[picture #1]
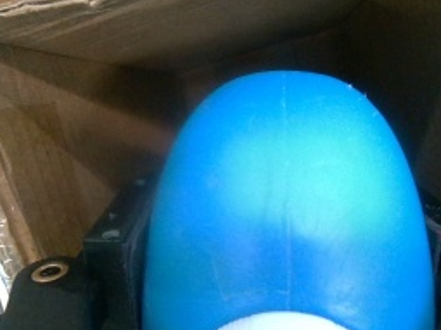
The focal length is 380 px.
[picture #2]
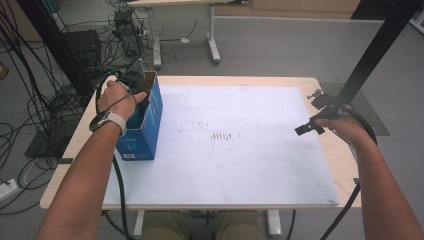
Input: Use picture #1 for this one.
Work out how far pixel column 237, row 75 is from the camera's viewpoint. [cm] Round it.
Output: 21
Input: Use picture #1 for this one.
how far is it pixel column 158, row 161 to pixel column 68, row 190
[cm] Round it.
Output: 7
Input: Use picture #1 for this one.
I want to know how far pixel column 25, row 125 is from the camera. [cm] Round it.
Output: 8
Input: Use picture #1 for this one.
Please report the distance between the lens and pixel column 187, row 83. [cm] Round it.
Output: 21
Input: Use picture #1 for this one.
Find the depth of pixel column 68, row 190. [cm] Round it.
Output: 9
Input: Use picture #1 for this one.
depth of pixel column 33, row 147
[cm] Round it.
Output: 8
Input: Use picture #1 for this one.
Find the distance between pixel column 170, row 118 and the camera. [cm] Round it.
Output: 18
